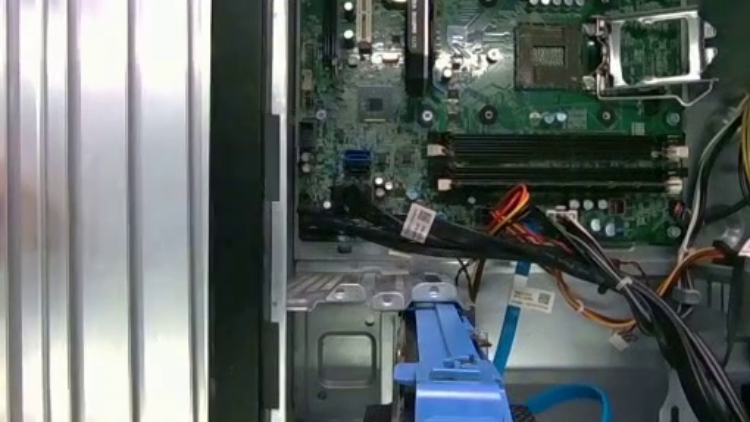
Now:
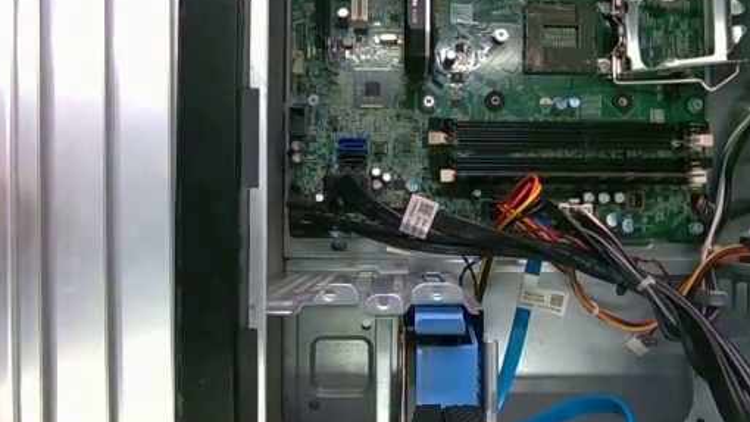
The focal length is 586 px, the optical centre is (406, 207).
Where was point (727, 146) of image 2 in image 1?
[702, 156]
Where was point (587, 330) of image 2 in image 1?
[572, 326]
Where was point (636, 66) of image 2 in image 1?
[618, 83]
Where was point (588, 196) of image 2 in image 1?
[574, 203]
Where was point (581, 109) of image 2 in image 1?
[568, 123]
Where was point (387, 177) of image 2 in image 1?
[389, 185]
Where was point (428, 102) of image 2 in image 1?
[427, 116]
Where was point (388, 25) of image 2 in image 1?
[390, 45]
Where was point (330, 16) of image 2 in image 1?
[336, 38]
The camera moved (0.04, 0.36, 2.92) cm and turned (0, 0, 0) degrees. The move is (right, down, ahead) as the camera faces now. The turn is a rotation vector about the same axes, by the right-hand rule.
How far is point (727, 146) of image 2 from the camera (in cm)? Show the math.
Match in image 1: (702, 156)
Lens distortion: small
Corrected for the turn = (702, 156) rotated by (0, 0, 0) degrees = (702, 156)
Shift in x = 702 - 727 = -25 px
Pixels from centre = 702 - 406 = 296 px
Depth = (focal length * move right - pixels from centre * move ahead) / shift = (586 * 0.04 - 296 * 2.92) / (-25) = (23.44 - 864.32) / (-25) = -840.88 / (-25) = 33.6 cm
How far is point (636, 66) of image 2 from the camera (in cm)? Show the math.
Match in image 1: (618, 83)
Lens distortion: small
Corrected for the turn = (618, 83) rotated by (0, 0, 0) degrees = (618, 83)
Shift in x = 618 - 636 = -18 px
Pixels from centre = 618 - 406 = 212 px
Depth = (focal length * move right - pixels from centre * move ahead) / shift = (586 * 0.04 - 212 * 2.92) / (-18) = (23.44 - 619.04) / (-18) = -595.6 / (-18) = 33.1 cm
